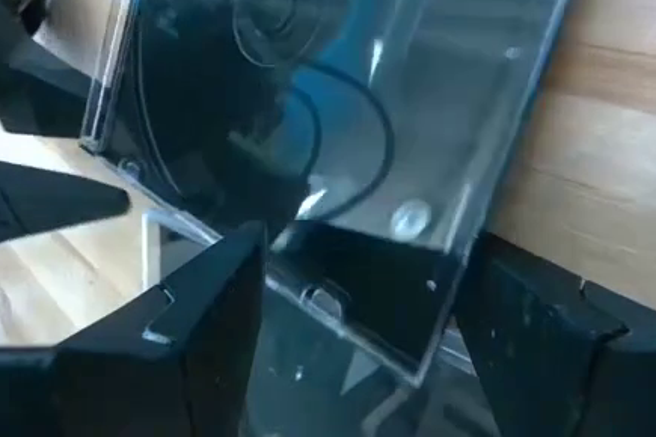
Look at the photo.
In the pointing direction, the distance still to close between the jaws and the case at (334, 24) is 1.6 cm.
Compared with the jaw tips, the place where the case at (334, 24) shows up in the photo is higher.
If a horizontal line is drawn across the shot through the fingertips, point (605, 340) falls below it.
